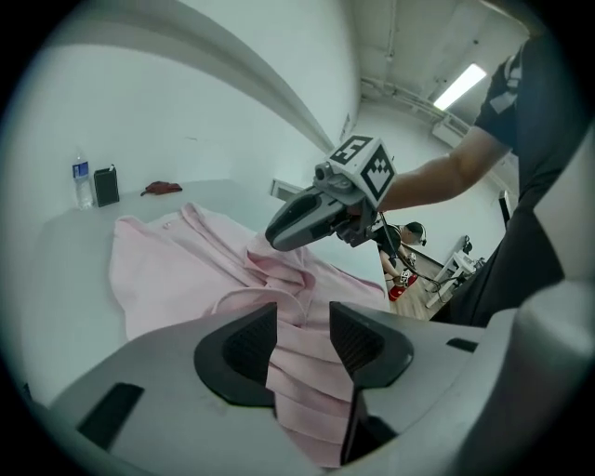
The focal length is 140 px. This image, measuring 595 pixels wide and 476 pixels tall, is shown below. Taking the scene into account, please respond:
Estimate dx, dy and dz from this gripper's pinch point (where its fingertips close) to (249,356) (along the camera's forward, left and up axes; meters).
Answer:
(-0.048, 0.035, -0.013)

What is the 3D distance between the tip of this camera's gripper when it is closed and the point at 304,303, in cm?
11.3

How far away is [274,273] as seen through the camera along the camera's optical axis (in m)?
0.236

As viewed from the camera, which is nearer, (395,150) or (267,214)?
(267,214)

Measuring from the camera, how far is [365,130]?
256.2cm

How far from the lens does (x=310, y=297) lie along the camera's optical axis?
220 millimetres

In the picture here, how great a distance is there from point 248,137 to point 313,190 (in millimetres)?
907

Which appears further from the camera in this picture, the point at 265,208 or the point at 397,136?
the point at 397,136

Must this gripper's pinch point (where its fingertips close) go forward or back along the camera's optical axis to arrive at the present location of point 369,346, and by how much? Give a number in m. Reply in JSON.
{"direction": "back", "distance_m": 0.055}

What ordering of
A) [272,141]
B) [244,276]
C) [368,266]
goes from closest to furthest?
[244,276], [368,266], [272,141]

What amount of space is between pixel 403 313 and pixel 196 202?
189.9 centimetres

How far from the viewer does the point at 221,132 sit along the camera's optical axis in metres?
0.611

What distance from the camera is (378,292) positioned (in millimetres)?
274

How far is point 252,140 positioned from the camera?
838 mm

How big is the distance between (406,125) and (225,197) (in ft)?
12.807

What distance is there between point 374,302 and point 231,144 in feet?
3.302

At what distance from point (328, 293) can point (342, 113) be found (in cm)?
262.2

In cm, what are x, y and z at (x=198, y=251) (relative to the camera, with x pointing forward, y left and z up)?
(25.6, 21.1, -2.9)

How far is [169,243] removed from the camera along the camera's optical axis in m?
0.248

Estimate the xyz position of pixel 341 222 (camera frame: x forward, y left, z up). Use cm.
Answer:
(18.0, -5.6, 2.0)

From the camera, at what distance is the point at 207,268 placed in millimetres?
225

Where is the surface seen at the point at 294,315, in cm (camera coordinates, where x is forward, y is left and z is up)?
(18.3, 0.7, -11.1)

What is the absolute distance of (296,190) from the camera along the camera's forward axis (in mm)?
1260

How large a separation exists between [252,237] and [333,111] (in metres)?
2.008

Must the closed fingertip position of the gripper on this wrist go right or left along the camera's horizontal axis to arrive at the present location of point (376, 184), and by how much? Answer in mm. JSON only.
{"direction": "right", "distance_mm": 84}

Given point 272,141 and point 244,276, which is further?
point 272,141

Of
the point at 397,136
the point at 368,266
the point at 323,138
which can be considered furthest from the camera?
the point at 397,136
